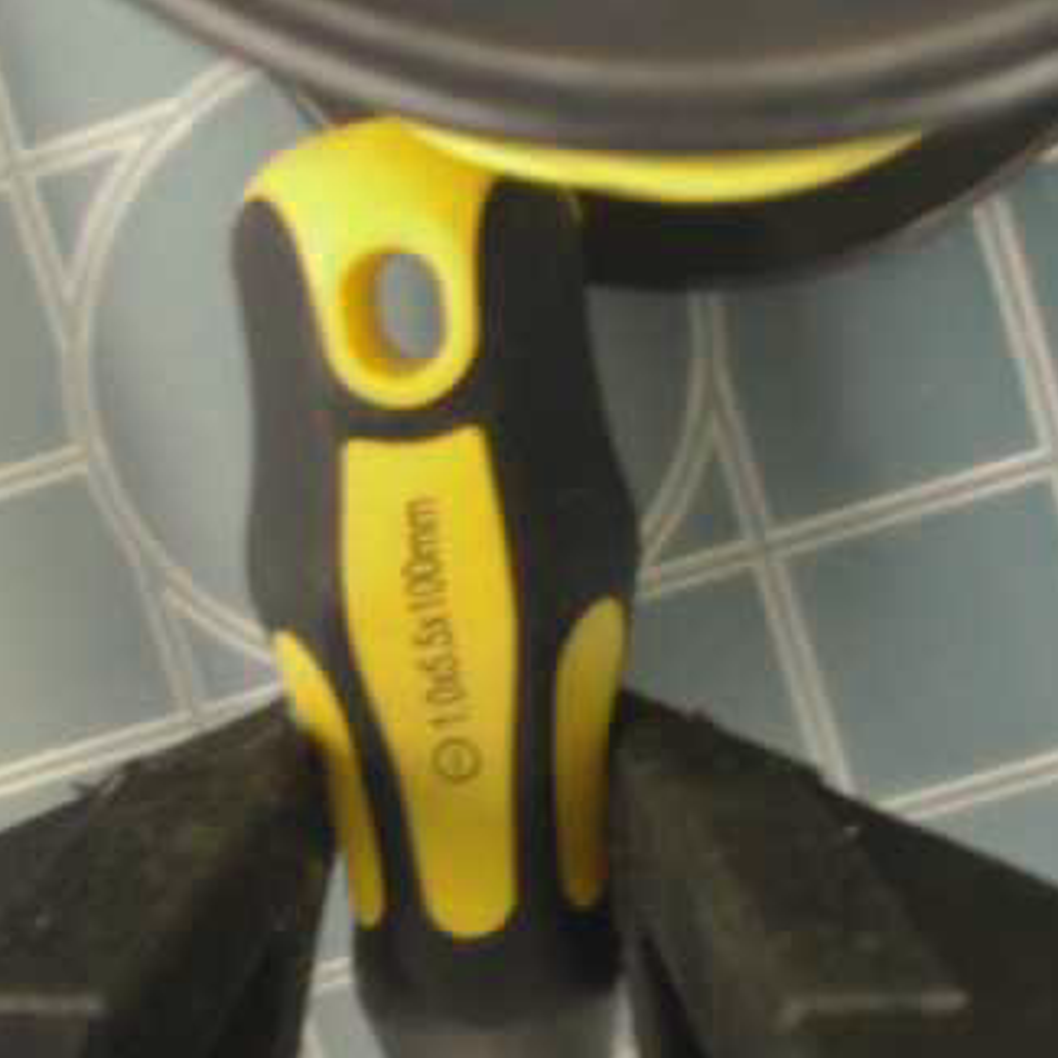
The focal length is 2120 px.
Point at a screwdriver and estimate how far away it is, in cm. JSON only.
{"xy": [444, 519], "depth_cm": 12.1}
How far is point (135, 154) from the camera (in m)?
0.174
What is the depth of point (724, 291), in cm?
17.1
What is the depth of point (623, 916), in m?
0.134
